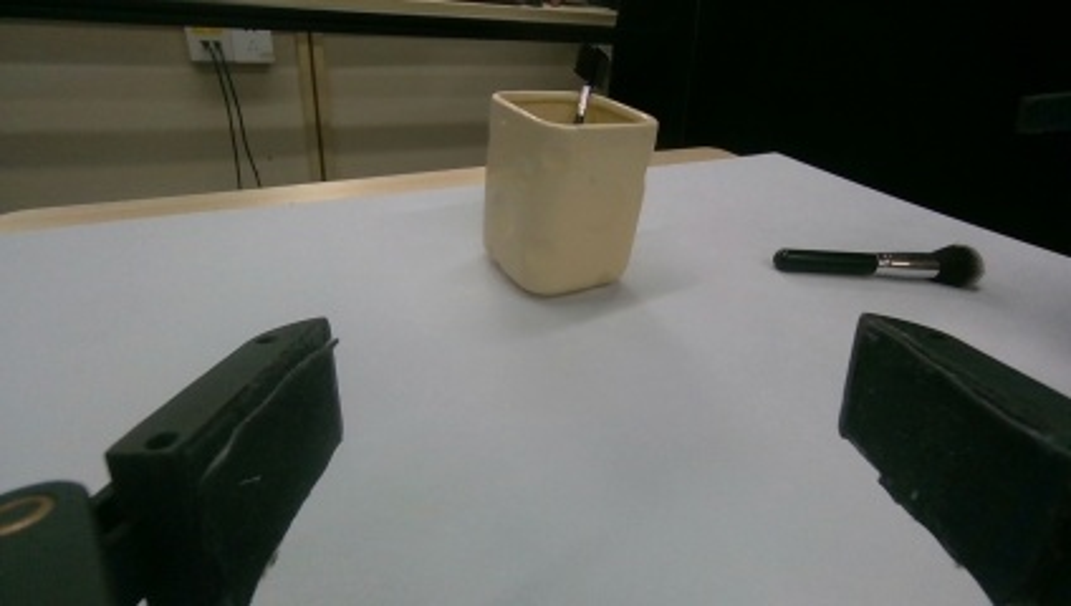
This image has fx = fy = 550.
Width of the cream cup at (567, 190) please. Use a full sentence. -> In reality, the cream cup at (567, 190) is 4 inches wide.
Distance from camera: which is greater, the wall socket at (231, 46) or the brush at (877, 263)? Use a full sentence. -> Between the wall socket at (231, 46) and the brush at (877, 263), the more distant from the lens is the wall socket.
